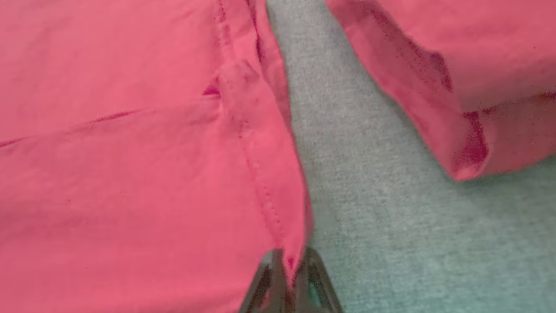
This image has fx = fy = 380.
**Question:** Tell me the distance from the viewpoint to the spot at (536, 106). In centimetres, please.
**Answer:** 9.6

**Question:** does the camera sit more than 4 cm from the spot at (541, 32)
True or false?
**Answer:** True

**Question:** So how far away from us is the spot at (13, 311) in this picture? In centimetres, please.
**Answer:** 9.9

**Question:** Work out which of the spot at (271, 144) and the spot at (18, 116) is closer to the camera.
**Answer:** spot at (271, 144)

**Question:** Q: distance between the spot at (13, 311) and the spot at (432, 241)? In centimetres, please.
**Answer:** 11.8

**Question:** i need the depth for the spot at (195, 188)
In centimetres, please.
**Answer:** 11.9

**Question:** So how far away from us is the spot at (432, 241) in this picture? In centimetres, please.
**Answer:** 10.0

